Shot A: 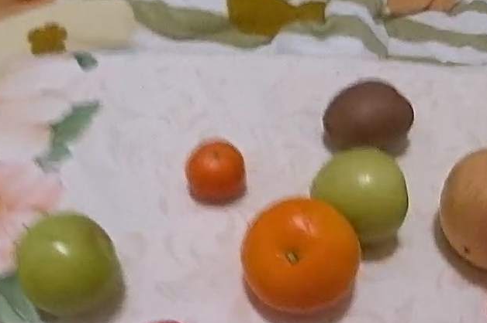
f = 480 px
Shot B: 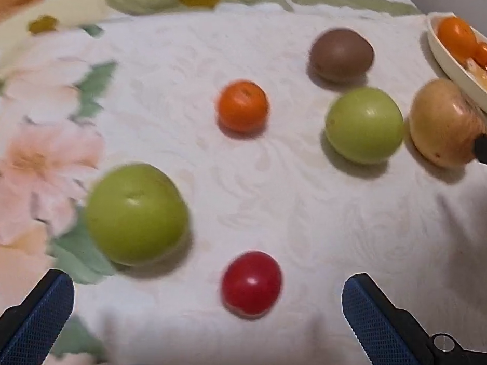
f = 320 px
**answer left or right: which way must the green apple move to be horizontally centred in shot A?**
left

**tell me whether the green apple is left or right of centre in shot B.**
left

